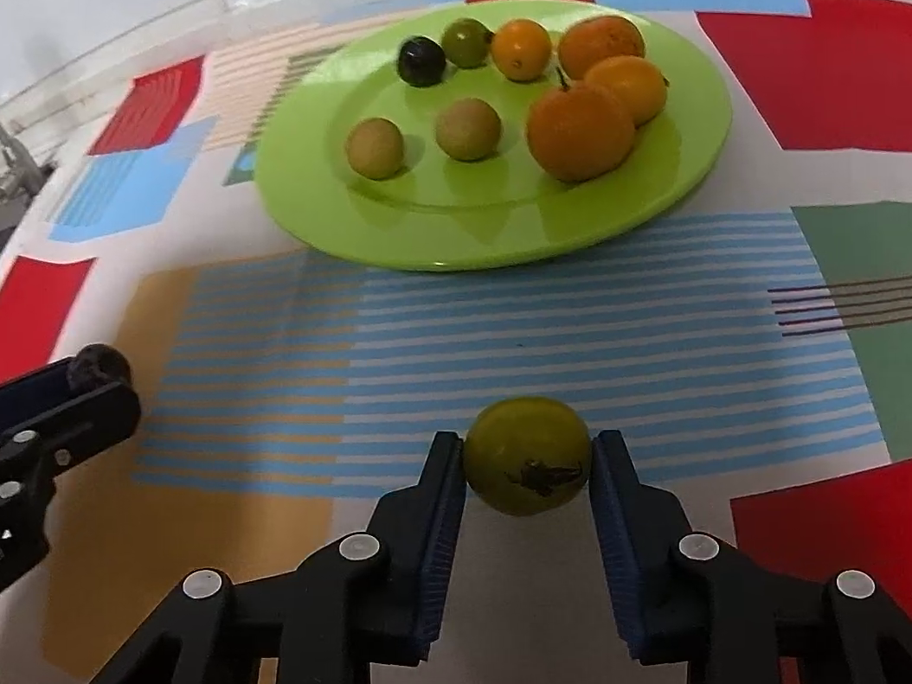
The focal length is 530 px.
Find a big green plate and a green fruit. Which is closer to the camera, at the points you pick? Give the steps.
Big green plate: at (449, 214), depth ≈ 19.5 cm
Green fruit: at (526, 451), depth ≈ 10.5 cm
Depths: 10.5 < 19.5
Closer: green fruit
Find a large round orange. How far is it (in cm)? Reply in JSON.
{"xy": [521, 46], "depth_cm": 23.7}
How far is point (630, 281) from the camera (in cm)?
17.8
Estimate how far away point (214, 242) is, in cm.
21.3
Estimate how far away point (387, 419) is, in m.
0.155
